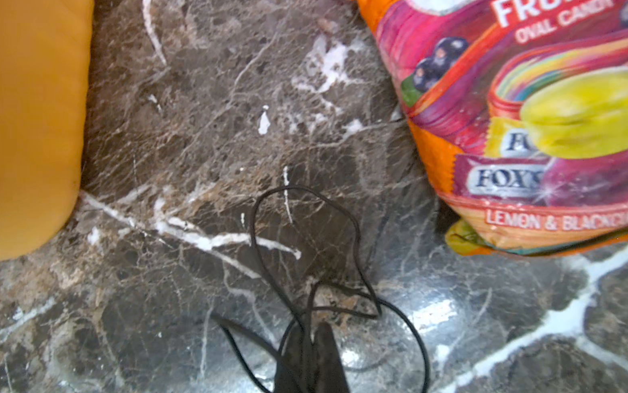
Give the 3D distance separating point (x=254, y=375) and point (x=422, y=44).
0.165 metres
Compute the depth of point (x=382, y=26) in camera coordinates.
0.120 metres
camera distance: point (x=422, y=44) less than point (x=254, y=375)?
yep
